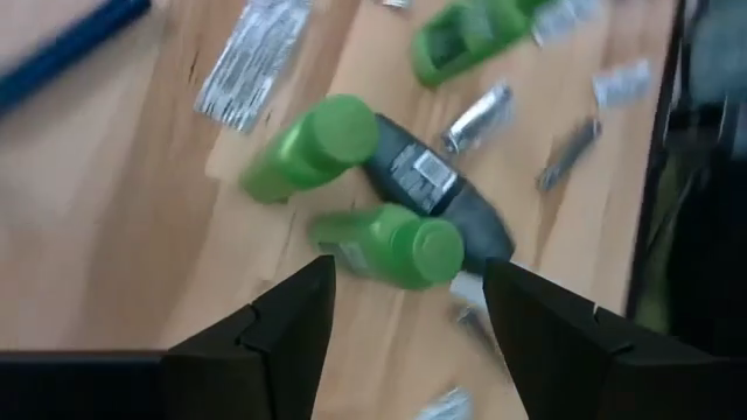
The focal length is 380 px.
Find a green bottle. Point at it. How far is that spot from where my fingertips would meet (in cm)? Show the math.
Where the fingertips would meet: at (411, 279), depth ≈ 11.0 cm
Green bottle: at (328, 141), depth ≈ 11.2 cm
Ahead = object depth − fingertip depth = 11.2 − 11.0 = 0.2 cm
Right of the fingertips ≈ -2.4 cm
Down from the fingertips ≈ -4.0 cm
Straight-line distance = √(ahead² + right² + down²) = √(0.2² + (-2.4)² + (-4.0)²) = 4.7 cm
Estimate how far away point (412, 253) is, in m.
0.126
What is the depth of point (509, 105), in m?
0.280
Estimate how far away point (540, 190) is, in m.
0.298
